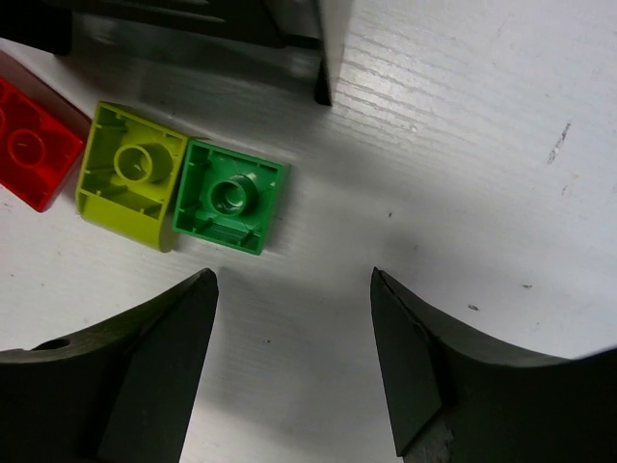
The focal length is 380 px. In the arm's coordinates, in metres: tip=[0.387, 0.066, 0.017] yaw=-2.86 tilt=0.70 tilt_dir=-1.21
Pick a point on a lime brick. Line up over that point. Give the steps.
Lime brick: at (130, 174)
Spot straight below the gripper: (294, 275)
Offset right in the image ≈ -0.055 m
Offset up in the image ≈ 0.041 m
Image right, in the arm's axes = (cos(yaw), sin(yaw)) = (cos(-2.86), sin(-2.86)) = (-0.961, -0.278)
Image up, in the arm's axes = (-sin(yaw), cos(yaw)) = (0.278, -0.961)
Move = offset right × image right + offset up × image up = -0.055 × (-0.961, -0.278) + 0.041 × (0.278, -0.961) = (0.064, -0.024) m
New position = tip + move = (0.387, 0.066) + (0.064, -0.024) = (0.451, 0.042) m
Distance to move = √(0.064² + (-0.024)²) = 0.068 m
Already lined up (within 0.02 m)? 0.068 ≥ 0.02, so no
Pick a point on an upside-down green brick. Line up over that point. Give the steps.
Upside-down green brick: at (229, 197)
Spot straight below the gripper: (294, 275)
Offset right in the image ≈ -0.022 m
Offset up in the image ≈ 0.032 m
Image right, in the arm's axes = (cos(yaw), sin(yaw)) = (cos(-2.86), sin(-2.86)) = (-0.961, -0.278)
Image up, in the arm's axes = (-sin(yaw), cos(yaw)) = (0.278, -0.961)
Move = offset right × image right + offset up × image up = -0.022 × (-0.961, -0.278) + 0.032 × (0.278, -0.961) = (0.030, -0.025) m
New position = tip + move = (0.387, 0.066) + (0.030, -0.025) = (0.417, 0.041) m
Distance to move = √(0.030² + (-0.025)²) = 0.039 m
Already lined up (within 0.02 m)? 0.039 ≥ 0.02, so no
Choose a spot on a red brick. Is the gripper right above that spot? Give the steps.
Red brick: at (30, 145)
Spot straight below the gripper: (294, 275)
Offset right in the image ≈ -0.088 m
Offset up in the image ≈ 0.051 m
Image right, in the arm's axes = (cos(yaw), sin(yaw)) = (cos(-2.86), sin(-2.86)) = (-0.961, -0.278)
Image up, in the arm's axes = (-sin(yaw), cos(yaw)) = (0.278, -0.961)
Move = offset right × image right + offset up × image up = -0.088 × (-0.961, -0.278) + 0.051 × (0.278, -0.961) = (0.099, -0.025) m
New position = tip + move = (0.387, 0.066) + (0.099, -0.025) = (0.486, 0.041) m
Distance to move = √(0.099² + (-0.025)²) = 0.102 m
Lined up (within 0.02 m)? 0.102 ≥ 0.02, so no
